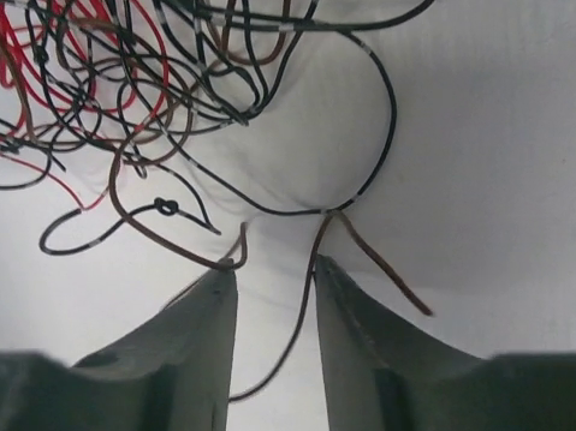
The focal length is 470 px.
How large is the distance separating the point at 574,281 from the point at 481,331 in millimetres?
29

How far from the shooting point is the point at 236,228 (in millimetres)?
172

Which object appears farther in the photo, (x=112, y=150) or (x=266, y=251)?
(x=112, y=150)

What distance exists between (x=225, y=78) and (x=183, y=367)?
106 mm

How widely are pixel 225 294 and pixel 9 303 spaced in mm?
288

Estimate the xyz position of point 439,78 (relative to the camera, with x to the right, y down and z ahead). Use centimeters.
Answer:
(3.7, -3.3, 11.4)

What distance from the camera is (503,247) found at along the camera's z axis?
0.397 feet

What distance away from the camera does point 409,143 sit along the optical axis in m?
0.124

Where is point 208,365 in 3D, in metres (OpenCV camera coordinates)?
(-0.014, 0.026, 0.082)

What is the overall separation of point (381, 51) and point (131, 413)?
10.2 cm

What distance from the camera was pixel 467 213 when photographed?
0.123m

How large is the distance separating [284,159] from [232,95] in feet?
0.087

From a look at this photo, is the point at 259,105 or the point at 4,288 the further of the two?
the point at 4,288

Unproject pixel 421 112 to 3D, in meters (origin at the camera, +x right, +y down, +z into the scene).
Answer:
(0.034, -0.026, 0.119)

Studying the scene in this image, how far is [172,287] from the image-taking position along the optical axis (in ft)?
0.683

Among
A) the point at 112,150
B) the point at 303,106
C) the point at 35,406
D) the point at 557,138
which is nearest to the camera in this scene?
the point at 35,406

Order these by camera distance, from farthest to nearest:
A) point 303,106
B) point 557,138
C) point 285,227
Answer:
point 285,227, point 303,106, point 557,138

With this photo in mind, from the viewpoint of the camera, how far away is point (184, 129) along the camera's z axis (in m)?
0.167

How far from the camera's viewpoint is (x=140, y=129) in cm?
18.1

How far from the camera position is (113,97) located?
7.17 inches

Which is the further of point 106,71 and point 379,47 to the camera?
point 106,71

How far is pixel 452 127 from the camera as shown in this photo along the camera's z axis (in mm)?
116

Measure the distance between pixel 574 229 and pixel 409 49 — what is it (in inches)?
2.28
